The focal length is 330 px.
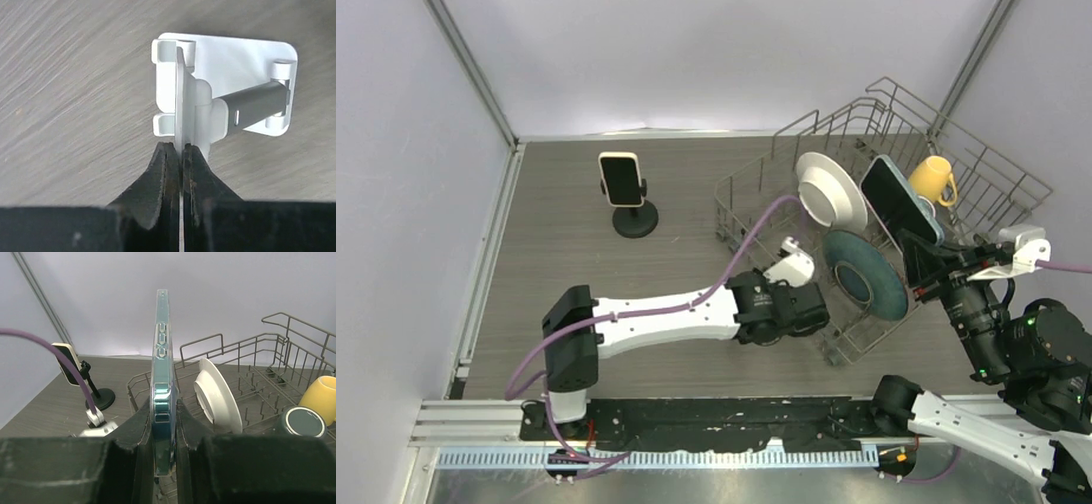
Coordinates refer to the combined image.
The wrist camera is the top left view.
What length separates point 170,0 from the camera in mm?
278

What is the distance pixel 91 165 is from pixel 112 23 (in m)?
0.15

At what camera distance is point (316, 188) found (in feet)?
0.85

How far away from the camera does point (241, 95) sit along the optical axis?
7.27 inches

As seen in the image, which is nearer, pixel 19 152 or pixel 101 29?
pixel 101 29

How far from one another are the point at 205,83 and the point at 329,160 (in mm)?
149

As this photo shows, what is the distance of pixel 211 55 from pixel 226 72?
18 mm

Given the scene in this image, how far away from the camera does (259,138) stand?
0.27 metres

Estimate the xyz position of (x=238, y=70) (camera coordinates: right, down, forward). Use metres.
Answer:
(0.056, -0.044, 0.259)

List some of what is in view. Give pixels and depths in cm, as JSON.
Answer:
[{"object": "table", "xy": [43, 78], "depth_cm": 36.4}, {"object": "white stand", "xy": [236, 69], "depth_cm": 26.0}]

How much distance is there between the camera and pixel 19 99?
0.39 meters

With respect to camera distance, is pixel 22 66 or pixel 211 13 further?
pixel 22 66

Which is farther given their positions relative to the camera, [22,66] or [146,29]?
[22,66]

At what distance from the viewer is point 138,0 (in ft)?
0.96

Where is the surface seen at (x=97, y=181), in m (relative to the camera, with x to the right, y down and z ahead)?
(-0.074, 0.058, 0.361)

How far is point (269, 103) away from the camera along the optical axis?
0.20 m

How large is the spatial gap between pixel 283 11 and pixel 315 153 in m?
0.11

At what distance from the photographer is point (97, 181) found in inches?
14.22
